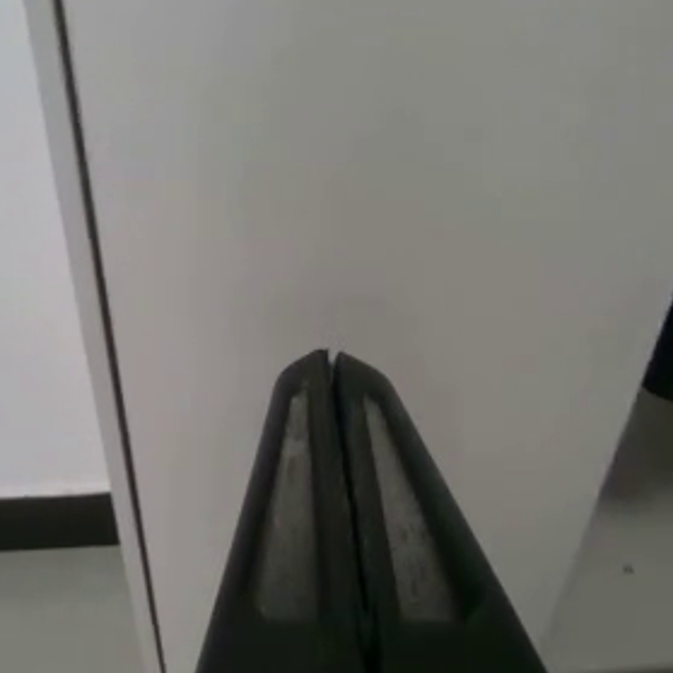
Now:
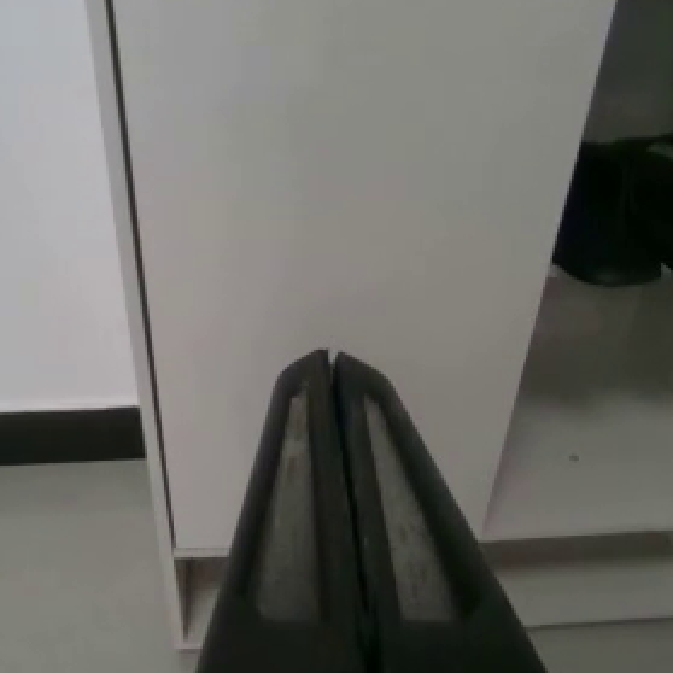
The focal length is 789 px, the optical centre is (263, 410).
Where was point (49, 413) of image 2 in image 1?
[24, 502]
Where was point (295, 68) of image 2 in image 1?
[314, 171]
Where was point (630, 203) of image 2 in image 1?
out of view
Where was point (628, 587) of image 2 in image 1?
out of view
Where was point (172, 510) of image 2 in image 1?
[157, 666]
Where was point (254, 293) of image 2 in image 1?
[257, 436]
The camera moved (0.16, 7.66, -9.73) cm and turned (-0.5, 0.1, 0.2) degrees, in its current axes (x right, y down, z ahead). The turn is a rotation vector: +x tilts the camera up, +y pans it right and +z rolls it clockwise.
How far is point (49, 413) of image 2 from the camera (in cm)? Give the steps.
In image 1: (24, 502)
Lens distortion: small
Corrected for the turn = (24, 502) rotated by (0.5, -0.1, -0.2) degrees = (23, 496)
Disparity in y = 496 − 413 = 83 px
Pixels from centre = 496 − 410 = 86 px
Depth = (focal length × move down − pixels from centre × move ahead) / disparity = (789 × 7.66 − 86 × (-9.73)) / 83 = (6043.74 − (-836.78)) / 83 = 6880.52 / 83 = 82.9 cm
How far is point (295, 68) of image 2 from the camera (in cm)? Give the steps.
In image 1: (314, 171)
Lens distortion: small
Corrected for the turn = (314, 171) rotated by (0.5, -0.1, -0.2) degrees = (312, 163)
Disparity in y = 163 − 68 = 95 px
Pixels from centre = 163 − 410 = -247 px
Depth = (focal length × move down − pixels from centre × move ahead) / disparity = (789 × 7.66 − (-247) × (-9.73)) / 95 = (6043.74 − 2403.31) / 95 = 3640.43 / 95 = 38.3 cm
